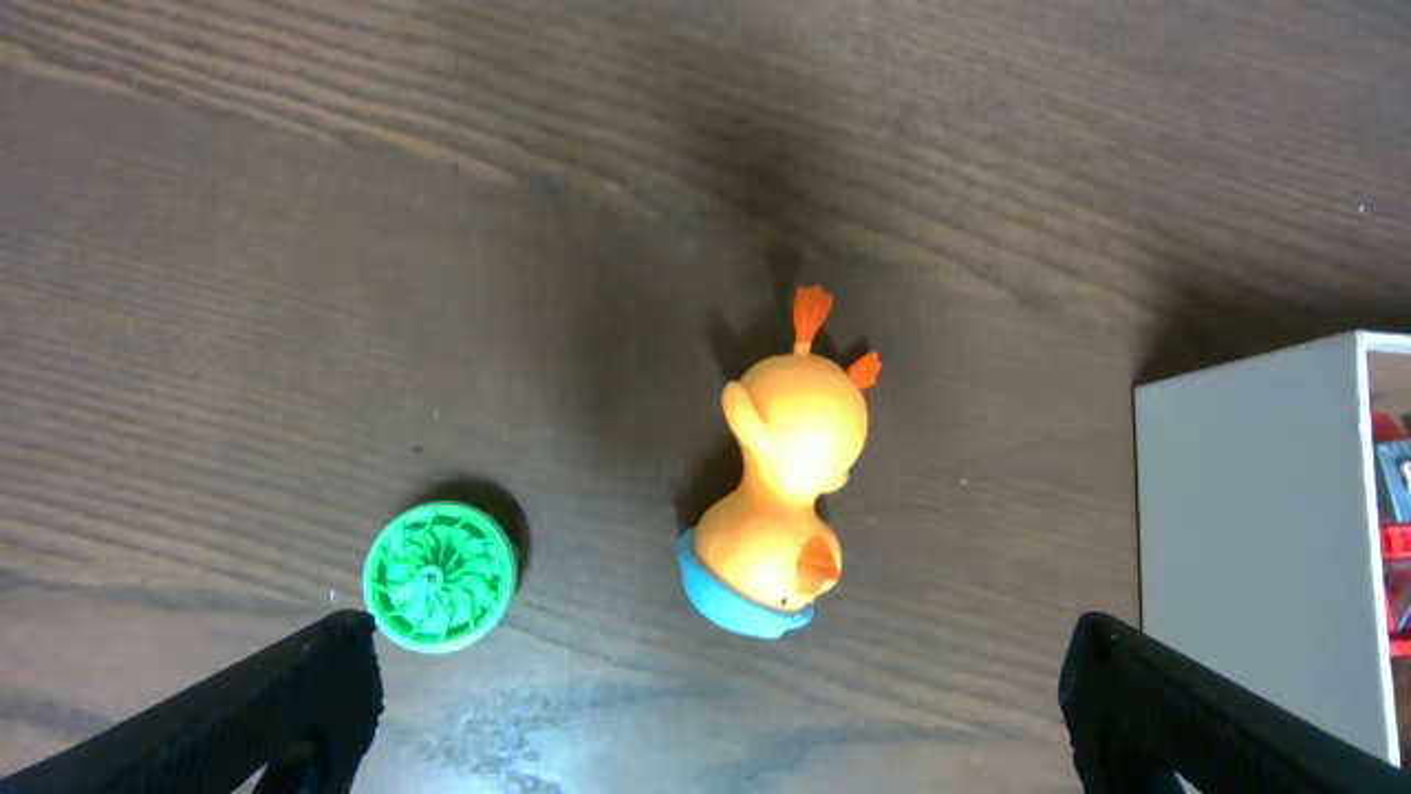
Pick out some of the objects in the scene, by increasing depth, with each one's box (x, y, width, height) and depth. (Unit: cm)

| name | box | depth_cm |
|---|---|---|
| orange rubber duck toy | [677, 287, 203, 350] | 23.8 |
| white box | [1135, 331, 276, 434] | 24.1 |
| green round plastic toy | [364, 501, 154, 152] | 25.0 |

